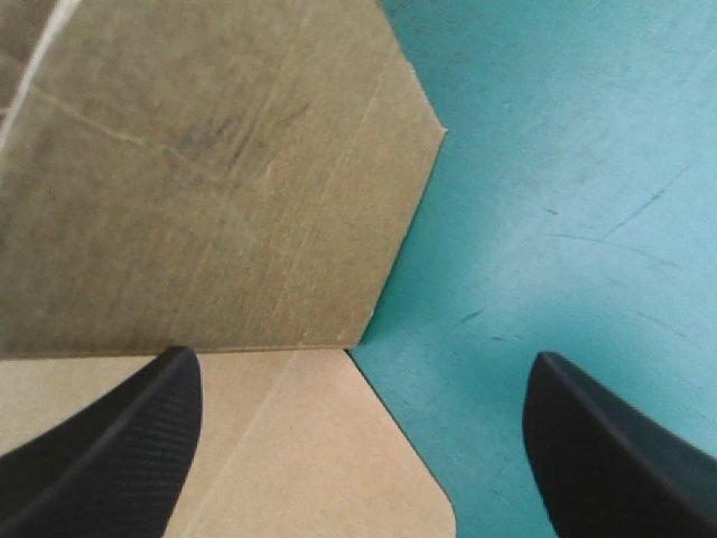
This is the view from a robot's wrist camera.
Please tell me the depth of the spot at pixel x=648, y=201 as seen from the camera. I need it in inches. 8.2 in.
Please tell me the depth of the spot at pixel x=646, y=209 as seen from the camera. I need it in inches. 8.2 in.
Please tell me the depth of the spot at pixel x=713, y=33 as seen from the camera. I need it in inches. 8.2 in.
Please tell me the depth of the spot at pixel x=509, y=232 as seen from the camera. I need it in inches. 8.9 in.
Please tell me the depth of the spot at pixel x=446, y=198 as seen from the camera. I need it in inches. 9.3 in.
